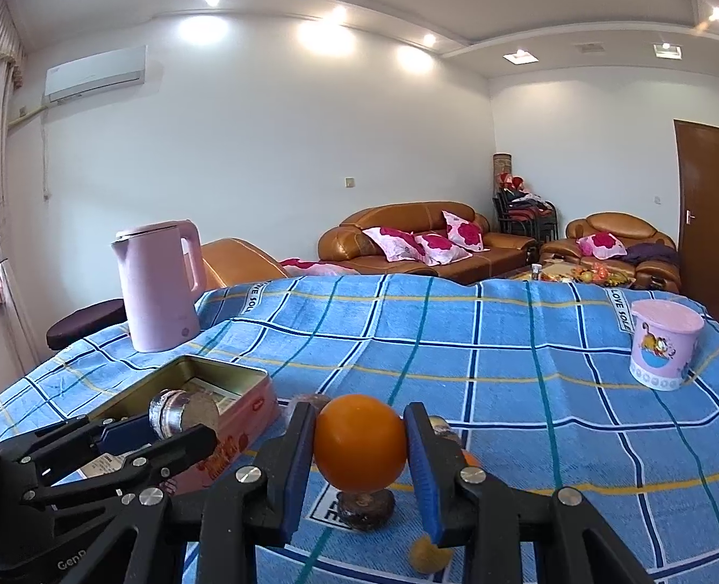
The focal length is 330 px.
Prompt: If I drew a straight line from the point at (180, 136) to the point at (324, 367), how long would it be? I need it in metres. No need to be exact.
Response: Roughly 2.37 m.

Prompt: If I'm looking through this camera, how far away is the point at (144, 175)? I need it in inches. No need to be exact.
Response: Roughly 74 in.

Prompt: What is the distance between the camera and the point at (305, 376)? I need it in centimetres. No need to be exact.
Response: Roughly 38 cm.

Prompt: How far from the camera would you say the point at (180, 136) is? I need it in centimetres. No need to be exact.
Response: Roughly 197 cm.

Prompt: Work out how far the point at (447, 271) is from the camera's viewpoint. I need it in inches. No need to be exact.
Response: Roughly 94 in.

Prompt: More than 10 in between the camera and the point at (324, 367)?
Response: Yes.

